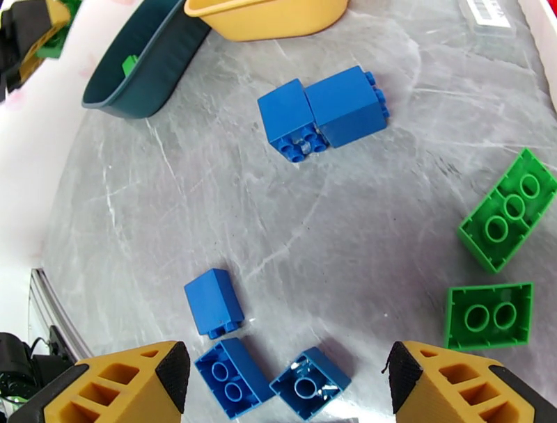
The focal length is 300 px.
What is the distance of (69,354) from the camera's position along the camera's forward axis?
28.6cm

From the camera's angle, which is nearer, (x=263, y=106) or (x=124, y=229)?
(x=263, y=106)

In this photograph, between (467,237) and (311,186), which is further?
(311,186)

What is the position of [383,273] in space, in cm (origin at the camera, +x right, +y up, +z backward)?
(5.5, -3.3, -15.6)

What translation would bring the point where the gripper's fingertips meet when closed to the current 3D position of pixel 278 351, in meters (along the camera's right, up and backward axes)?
(-0.007, -0.039, -0.082)

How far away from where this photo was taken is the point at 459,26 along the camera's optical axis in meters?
0.162

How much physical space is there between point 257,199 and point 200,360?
0.119m

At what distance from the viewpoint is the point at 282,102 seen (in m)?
0.176

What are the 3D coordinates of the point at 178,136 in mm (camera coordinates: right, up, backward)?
(-103, 75, -265)

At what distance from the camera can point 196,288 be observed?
19.3 cm

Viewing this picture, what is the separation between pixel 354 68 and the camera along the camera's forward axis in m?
0.159

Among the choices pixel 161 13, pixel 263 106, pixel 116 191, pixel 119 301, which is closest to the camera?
pixel 263 106

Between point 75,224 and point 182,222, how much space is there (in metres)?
0.246

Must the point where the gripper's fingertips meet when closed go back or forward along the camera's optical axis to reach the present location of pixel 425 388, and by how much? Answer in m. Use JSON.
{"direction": "back", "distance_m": 0.026}

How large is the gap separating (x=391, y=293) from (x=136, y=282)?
0.222m

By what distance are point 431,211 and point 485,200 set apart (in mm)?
36

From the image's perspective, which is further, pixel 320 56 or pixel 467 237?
pixel 320 56

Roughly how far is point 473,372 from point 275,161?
0.583 feet

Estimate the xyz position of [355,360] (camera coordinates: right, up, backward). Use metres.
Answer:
(0.040, -0.085, -0.150)

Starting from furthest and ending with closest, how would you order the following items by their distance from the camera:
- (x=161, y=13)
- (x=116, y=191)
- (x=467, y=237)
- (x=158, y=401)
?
(x=161, y=13), (x=116, y=191), (x=467, y=237), (x=158, y=401)

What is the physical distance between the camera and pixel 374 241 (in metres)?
0.163

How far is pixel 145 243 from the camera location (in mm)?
251

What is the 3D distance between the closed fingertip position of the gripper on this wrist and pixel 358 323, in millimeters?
78

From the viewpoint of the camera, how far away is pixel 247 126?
0.743 ft

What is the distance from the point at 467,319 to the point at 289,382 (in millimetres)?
102

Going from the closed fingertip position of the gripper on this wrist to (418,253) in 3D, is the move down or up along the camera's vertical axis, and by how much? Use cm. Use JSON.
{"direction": "up", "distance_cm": 2.7}

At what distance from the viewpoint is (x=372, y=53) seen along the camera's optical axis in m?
0.191
